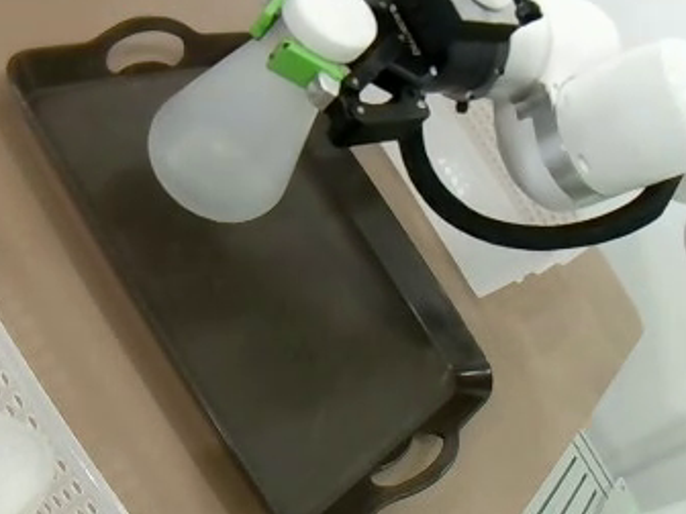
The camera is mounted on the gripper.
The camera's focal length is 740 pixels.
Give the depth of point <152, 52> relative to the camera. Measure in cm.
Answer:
58.5 centimetres
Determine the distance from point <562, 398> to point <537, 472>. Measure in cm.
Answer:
11.8 centimetres
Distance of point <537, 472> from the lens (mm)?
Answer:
653 millimetres
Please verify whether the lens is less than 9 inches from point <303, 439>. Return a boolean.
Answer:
false
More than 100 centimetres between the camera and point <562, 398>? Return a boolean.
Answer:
false
